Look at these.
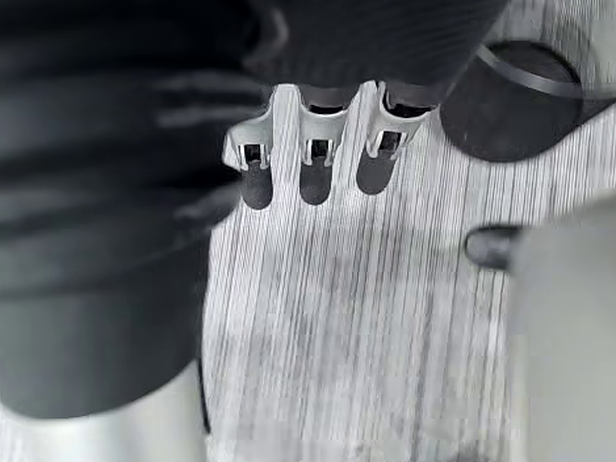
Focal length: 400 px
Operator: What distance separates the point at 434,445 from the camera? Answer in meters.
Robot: ~0.523 metres.
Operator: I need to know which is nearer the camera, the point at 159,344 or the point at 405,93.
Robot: The point at 159,344.
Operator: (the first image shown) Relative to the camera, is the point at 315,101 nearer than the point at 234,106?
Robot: Nope.
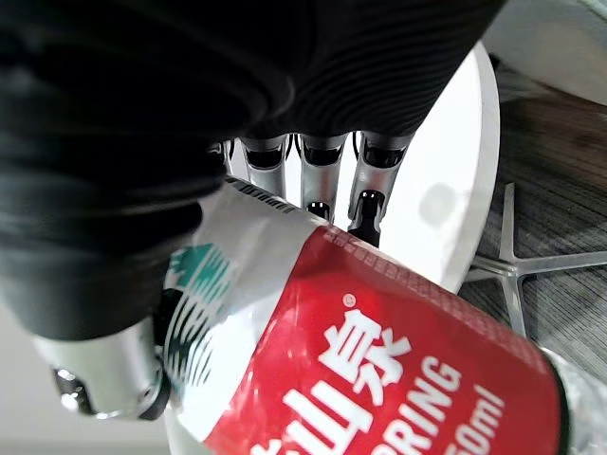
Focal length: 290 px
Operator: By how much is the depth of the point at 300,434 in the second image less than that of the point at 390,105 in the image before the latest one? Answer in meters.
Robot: 0.052 metres.
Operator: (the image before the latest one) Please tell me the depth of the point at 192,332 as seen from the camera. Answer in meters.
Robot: ~0.068 metres.
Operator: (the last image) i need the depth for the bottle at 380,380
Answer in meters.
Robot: ~0.064 metres.
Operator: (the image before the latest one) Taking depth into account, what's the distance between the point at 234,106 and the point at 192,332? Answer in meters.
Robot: ~0.039 metres.
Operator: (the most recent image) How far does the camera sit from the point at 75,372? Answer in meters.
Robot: ~0.061 metres.
